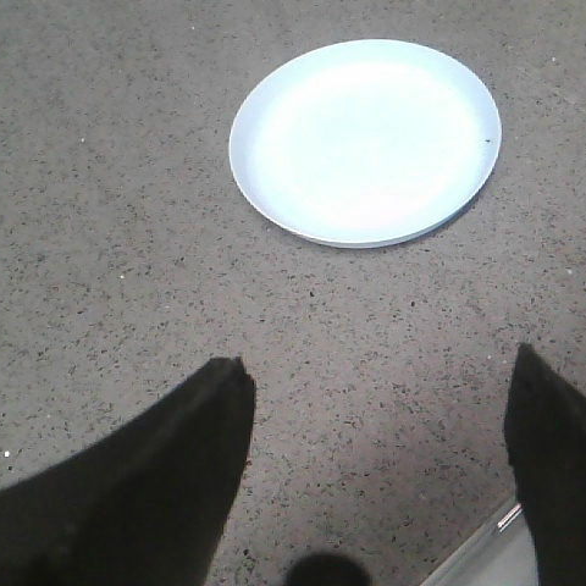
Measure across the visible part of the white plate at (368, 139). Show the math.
True span ≈ 18.2 cm
Edge pixels: (230, 143), (499, 143)
Span in pixels = 499 − 230 = 269 px
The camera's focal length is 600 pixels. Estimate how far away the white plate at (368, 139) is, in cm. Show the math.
Distance = focal length × true span ÷ span in pixels = 600 × 18.2 ÷ 269 = 40.6 cm
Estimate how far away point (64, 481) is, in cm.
7.2
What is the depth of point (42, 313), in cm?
37.0
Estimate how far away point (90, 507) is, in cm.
6.8
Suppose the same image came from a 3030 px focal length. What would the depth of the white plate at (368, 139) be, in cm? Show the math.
Distance = focal length × true span ÷ span in pixels = 3030 × 18.2 ÷ 269 = 205.0 cm
